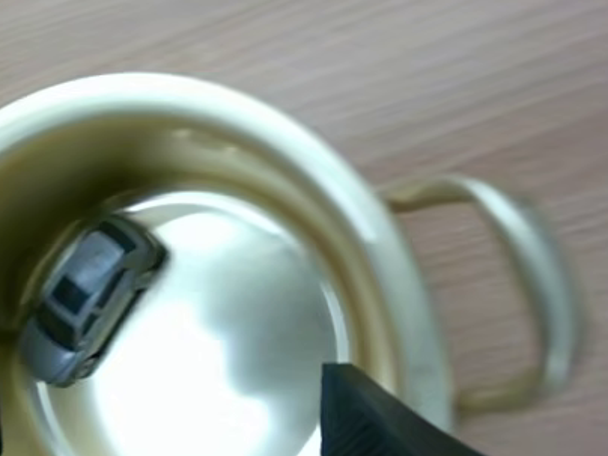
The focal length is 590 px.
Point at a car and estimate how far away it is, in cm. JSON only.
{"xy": [91, 294], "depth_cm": 20.2}
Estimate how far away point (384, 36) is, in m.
0.209
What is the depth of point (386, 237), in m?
0.138
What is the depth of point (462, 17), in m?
0.203
